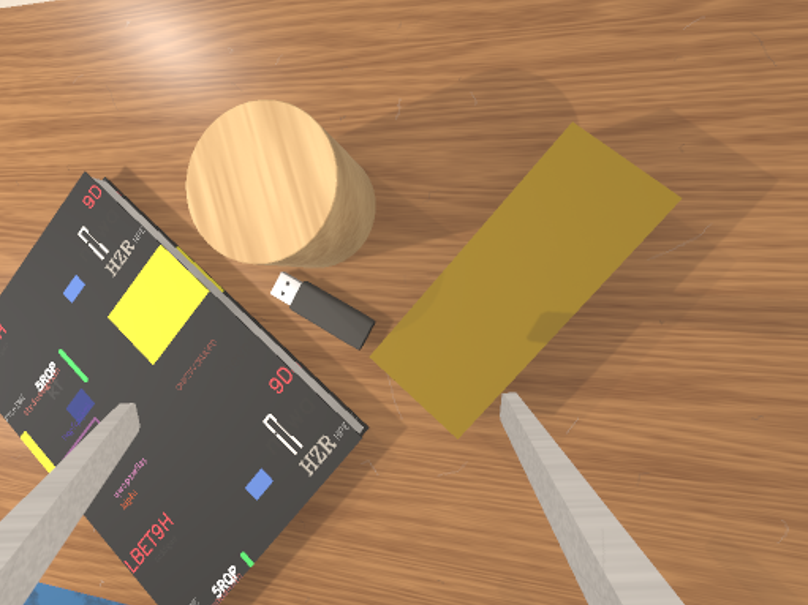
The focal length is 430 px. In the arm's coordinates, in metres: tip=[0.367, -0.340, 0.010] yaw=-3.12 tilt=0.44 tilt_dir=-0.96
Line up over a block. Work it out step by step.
Block: pixel (522, 277)
Where the gripper would land: (384, 353)
Gap right in the image ≈ 0.058 m
Gap up in the image ≈ 0.034 m
Image right, in the arm's axes = (cos(yaw), sin(yaw)) = (cos(-3.12), sin(-3.12)) = (-1.000, -0.022)
Image up, in the arm's axes = (-sin(yaw), cos(yaw)) = (0.022, -1.000)
Move = gap right · image right + gap up · image up = 0.058 · (-1.000, -0.022) + 0.034 · (0.022, -1.000) = (-0.057, -0.035) m
Target = tip + move = (0.367, -0.340) + (-0.057, -0.035) = (0.310, -0.375) m
Length of the move = √((-0.057)² + (-0.035)²) = 0.067 m
Lined up before the move (within 0.02 m)? 0.067 ≥ 0.02, so no
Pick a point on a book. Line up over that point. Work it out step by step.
Book: pixel (187, 383)
Where the gripper would land: (384, 353)
Gap right in the image ≈ -0.094 m
Gap up in the image ≈ -0.013 m
Image right, in the arm's axes = (cos(yaw), sin(yaw)) = (cos(-3.12), sin(-3.12)) = (-1.000, -0.022)
Image up, in the arm's axes = (-sin(yaw), cos(yaw)) = (0.022, -1.000)
Move = gap right · image right + gap up · image up = -0.094 · (-1.000, -0.022) + (-0.013) · (0.022, -1.000) = (0.094, 0.015) m
Target = tip + move = (0.367, -0.340) + (0.094, 0.015) = (0.461, -0.325) m
Length of the move = √(0.094² + 0.015²) = 0.095 m
Lined up before the move (within 0.02 m)? 0.095 ≥ 0.02, so no
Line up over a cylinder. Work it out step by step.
Cylinder: pixel (277, 188)
Where the gripper would land: (384, 353)
Gap right in the image ≈ -0.024 m
Gap up in the image ≈ 0.067 m
Image right, in the arm's axes = (cos(yaw), sin(yaw)) = (cos(-3.12), sin(-3.12)) = (-1.000, -0.022)
Image up, in the arm's axes = (-sin(yaw), cos(yaw)) = (0.022, -1.000)
Move = gap right · image right + gap up · image up = -0.024 · (-1.000, -0.022) + 0.067 · (0.022, -1.000) = (0.025, -0.066) m
Target = tip + move = (0.367, -0.340) + (0.025, -0.066) = (0.392, -0.406) m
Length of the move = √(0.025² + (-0.066)²) = 0.071 m
Lined up before the move (within 0.02 m)? 0.071 ≥ 0.02, so no
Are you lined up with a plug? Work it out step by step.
Plug: pixel (324, 310)
Where the gripper would land: (384, 353)
Gap right in the image ≈ -0.027 m
Gap up in the image ≈ 0.021 m
Image right, in the arm's axes = (cos(yaw), sin(yaw)) = (cos(-3.12), sin(-3.12)) = (-1.000, -0.022)
Image up, in the arm's axes = (-sin(yaw), cos(yaw)) = (0.022, -1.000)
Move = gap right · image right + gap up · image up = -0.027 · (-1.000, -0.022) + 0.021 · (0.022, -1.000) = (0.027, -0.020) m
Target = tip + move = (0.367, -0.340) + (0.027, -0.020) = (0.394, -0.360) m
Length of the move = √(0.027² + (-0.020)²) = 0.034 m
Lined up (within 0.02 m)? 0.034 ≥ 0.02, so no
